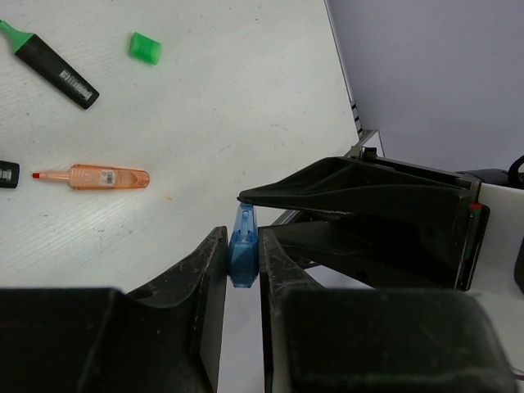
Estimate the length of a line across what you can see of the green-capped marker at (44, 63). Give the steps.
Physical size: about 2.4 cm
Endpoints: (38, 72), (54, 52)
Size in the image = sqrt((54 - 38)^2 + (72 - 52)^2) = 26 px
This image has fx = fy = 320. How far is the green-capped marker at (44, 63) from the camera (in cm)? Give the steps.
Depth = focal length * physical size / size in the image = 320 * 2.4 / 26 = 29.5 cm
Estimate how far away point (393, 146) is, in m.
0.749
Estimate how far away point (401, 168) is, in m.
0.200
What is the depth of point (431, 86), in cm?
61.9
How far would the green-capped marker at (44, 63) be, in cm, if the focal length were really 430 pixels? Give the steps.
Depth = focal length * physical size / size in the image = 430 * 2.4 / 26 = 39.7 cm
